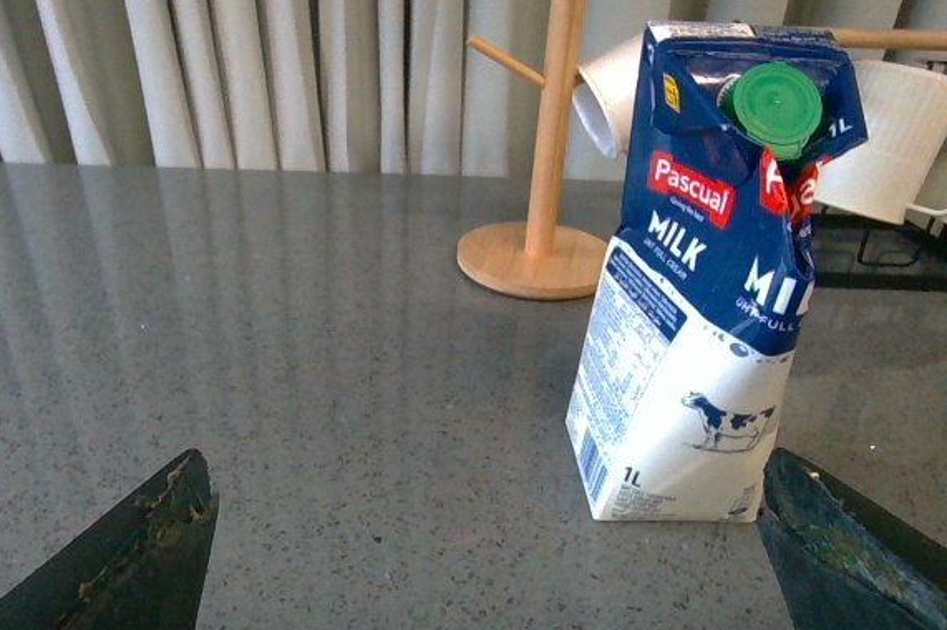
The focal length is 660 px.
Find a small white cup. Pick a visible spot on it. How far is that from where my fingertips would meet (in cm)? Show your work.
Where the fingertips would meet: pixel (474, 459), depth ≈ 10.2 cm
Small white cup: pixel (874, 181), depth ≈ 45.3 cm
Forward = object depth - fingertip depth = 45.3 - 10.2 = 35.1 cm
Right of the fingertips ≈ 30.8 cm
Down from the fingertips ≈ -11.7 cm
Straight-line distance = √(forward² + right² + down²) = √(35.1² + 30.8² + (-11.7)²) = 48.1 cm
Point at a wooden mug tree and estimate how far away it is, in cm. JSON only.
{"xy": [536, 259], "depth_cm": 51.3}
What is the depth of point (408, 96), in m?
0.695
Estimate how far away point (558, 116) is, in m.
0.460
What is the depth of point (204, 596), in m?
0.253
